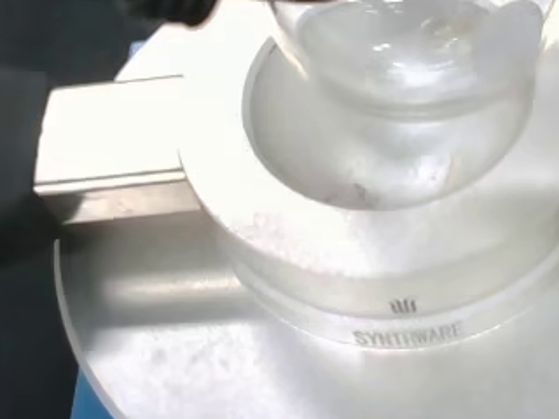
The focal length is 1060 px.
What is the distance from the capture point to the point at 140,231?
8.74 inches

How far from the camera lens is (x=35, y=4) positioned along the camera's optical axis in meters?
0.39

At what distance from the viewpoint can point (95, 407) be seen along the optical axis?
24.1cm

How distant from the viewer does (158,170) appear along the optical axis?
0.666ft

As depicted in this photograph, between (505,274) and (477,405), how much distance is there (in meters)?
0.02

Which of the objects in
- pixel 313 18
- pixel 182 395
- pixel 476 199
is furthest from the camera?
pixel 182 395

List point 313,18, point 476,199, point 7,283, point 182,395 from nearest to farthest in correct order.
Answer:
point 313,18 → point 476,199 → point 182,395 → point 7,283

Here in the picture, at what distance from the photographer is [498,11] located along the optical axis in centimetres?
15.4

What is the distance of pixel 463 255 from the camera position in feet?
0.58

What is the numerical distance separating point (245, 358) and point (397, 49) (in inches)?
2.94

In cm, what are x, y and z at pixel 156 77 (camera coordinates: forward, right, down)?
(21.6, -2.4, -2.6)

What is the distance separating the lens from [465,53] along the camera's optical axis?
6.15 inches

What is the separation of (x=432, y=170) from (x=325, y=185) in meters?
0.02

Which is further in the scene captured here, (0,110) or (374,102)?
(0,110)

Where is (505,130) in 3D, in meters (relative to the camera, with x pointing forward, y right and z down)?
(0.179, 0.038, -0.014)

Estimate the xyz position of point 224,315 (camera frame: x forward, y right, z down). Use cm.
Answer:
(21.0, -1.1, 2.1)

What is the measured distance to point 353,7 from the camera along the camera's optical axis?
5.95 inches

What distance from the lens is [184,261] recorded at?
218mm

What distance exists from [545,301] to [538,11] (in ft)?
0.20

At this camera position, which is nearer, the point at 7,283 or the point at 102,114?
the point at 102,114

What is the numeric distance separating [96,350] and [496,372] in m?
0.08

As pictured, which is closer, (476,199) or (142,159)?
(476,199)

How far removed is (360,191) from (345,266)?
15 mm
